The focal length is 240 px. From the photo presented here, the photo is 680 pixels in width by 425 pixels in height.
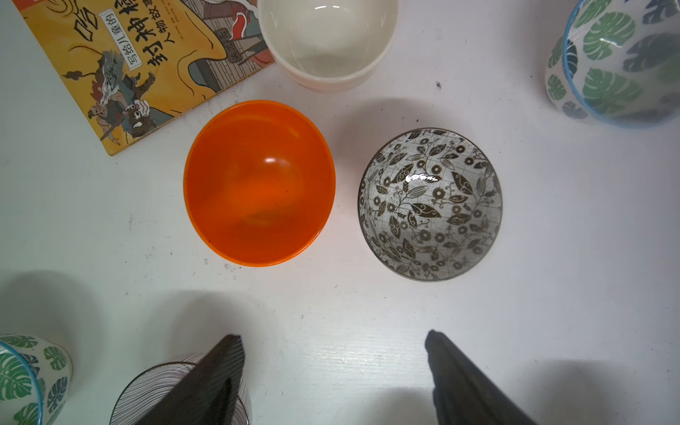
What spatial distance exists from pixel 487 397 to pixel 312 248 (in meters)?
0.197

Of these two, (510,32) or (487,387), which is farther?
(510,32)

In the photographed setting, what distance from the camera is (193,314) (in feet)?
0.814

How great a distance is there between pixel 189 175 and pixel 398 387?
27.2cm

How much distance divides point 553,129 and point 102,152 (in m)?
0.474

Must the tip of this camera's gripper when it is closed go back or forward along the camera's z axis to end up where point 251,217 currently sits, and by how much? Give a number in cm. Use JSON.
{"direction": "forward", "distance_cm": 12.1}

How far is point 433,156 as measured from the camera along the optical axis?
8.58 inches

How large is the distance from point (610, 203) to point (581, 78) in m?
0.124

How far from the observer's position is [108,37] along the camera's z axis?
0.239 meters

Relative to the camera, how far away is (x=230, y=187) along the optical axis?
206 mm

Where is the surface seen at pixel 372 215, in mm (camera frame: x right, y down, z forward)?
(34, 6, 221)

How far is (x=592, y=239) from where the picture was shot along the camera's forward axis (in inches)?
9.70

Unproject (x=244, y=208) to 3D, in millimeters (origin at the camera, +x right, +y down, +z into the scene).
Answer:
(-82, -1, 214)

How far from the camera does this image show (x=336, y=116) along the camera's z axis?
9.86 inches

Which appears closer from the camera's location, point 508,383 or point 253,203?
point 253,203

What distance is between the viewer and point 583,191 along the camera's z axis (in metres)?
0.247

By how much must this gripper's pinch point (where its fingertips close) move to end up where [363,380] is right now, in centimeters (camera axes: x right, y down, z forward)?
(2.8, 11.5, 15.2)

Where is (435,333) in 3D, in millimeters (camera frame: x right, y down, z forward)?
(38, 45, 92)

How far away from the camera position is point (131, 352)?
0.812 ft

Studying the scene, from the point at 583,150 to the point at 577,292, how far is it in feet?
0.455

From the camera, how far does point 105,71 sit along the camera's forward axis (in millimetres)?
241

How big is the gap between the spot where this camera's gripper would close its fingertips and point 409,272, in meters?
0.113

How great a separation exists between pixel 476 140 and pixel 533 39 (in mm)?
119

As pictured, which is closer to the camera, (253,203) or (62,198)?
(253,203)

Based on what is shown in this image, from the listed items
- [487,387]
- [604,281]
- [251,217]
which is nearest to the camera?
[487,387]

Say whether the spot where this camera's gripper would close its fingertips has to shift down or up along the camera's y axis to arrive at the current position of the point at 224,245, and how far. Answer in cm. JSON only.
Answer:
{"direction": "up", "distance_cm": 2.5}

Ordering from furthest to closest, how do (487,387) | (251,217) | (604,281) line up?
(604,281), (251,217), (487,387)
